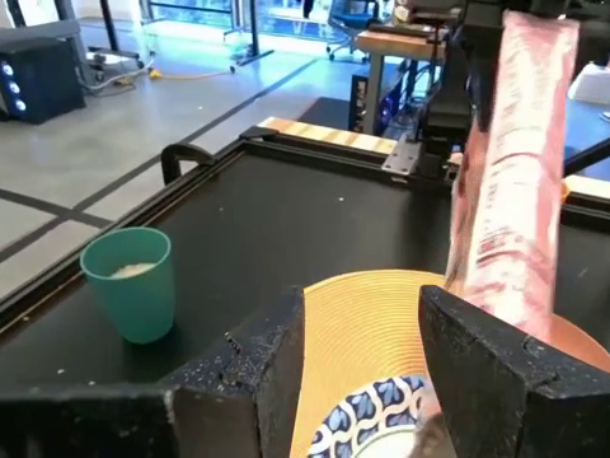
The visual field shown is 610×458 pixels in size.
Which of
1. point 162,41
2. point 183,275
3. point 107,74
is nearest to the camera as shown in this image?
point 183,275

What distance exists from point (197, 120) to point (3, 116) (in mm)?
1376

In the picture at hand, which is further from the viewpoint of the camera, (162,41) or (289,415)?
(162,41)

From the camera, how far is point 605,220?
2.043 feet

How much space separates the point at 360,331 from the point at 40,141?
120.29 inches

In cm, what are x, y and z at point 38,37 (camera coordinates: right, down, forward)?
(-192.4, -138.5, 306.2)

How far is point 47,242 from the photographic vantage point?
1924mm

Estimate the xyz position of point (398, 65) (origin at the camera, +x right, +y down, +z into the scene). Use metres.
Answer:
(0.628, -1.093, 2.728)

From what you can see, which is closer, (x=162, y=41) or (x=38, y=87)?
(x=38, y=87)

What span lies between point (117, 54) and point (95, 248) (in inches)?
164.84

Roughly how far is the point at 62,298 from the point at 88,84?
142.25 inches

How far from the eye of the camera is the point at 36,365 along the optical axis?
0.409 meters

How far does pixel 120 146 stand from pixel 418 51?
1998 millimetres

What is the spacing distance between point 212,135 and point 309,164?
2.292 m

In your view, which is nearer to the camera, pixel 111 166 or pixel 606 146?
pixel 606 146

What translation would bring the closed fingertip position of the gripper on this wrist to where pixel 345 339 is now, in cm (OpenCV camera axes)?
(2.8, 9.8, 33.2)

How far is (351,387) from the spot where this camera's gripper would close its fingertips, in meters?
0.314

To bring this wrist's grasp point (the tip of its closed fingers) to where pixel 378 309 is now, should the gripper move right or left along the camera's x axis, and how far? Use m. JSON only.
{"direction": "right", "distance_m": 0.070}

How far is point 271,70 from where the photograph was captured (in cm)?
427.8

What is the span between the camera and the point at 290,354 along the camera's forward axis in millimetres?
82

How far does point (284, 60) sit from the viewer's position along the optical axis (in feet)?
15.184

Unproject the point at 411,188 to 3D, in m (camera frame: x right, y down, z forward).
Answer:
(0.187, -0.070, 0.716)

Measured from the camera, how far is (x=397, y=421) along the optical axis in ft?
1.096

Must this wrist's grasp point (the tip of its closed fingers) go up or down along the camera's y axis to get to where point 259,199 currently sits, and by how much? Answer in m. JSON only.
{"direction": "up", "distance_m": 0.069}

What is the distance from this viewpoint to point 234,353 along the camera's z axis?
69 mm

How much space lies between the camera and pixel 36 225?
2026 millimetres

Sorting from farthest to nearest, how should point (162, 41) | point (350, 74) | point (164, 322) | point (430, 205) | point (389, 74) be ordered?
1. point (162, 41)
2. point (350, 74)
3. point (389, 74)
4. point (430, 205)
5. point (164, 322)
